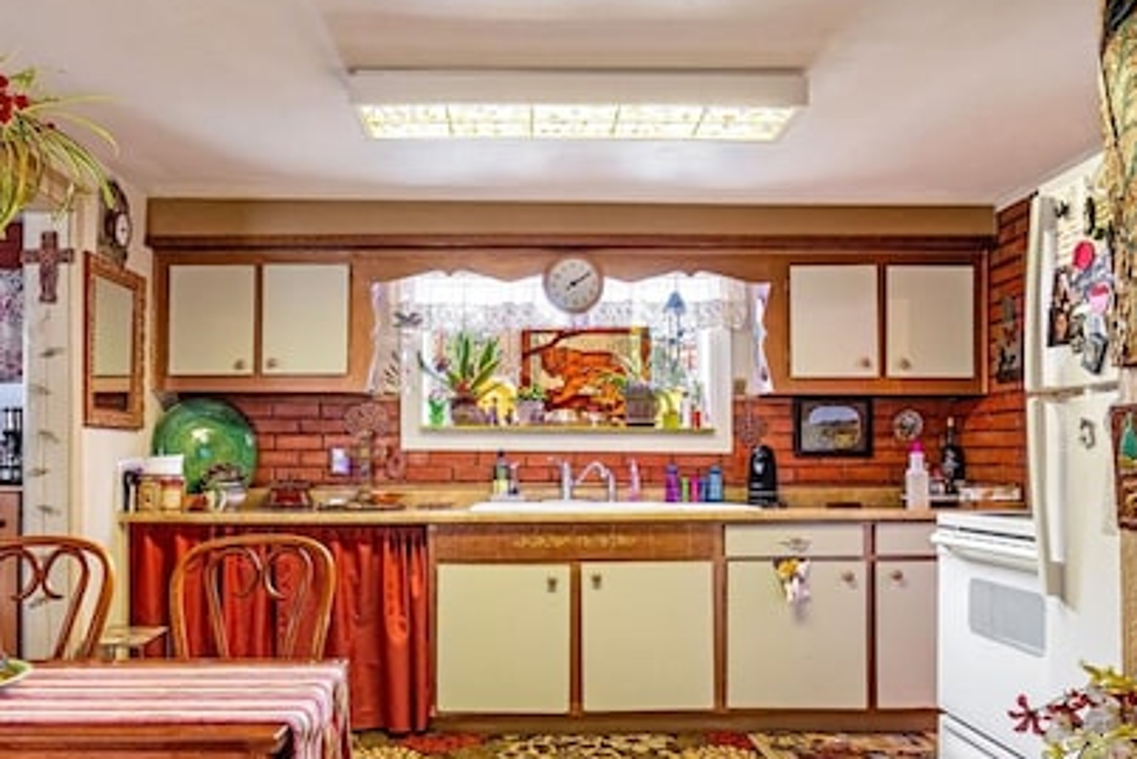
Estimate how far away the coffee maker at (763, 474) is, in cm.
408.6
